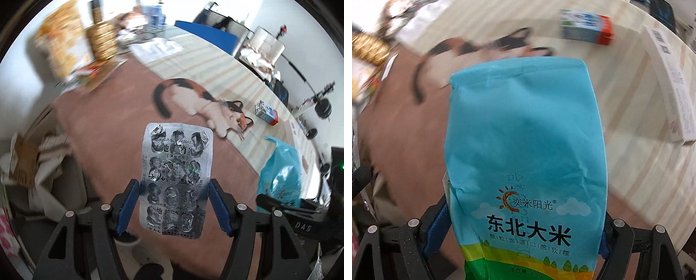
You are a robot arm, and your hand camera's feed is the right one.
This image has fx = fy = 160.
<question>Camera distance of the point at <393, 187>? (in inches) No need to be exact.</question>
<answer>It's about 10 inches away.</answer>
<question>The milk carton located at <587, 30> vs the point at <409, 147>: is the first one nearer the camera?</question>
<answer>Yes</answer>
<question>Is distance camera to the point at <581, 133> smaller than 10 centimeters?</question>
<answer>Yes</answer>
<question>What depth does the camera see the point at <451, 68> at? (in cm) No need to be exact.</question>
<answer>Looks like 28 centimeters.</answer>
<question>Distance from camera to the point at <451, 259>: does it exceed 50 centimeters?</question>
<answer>No</answer>
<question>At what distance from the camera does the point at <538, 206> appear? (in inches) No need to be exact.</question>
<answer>The depth is 3 inches.</answer>
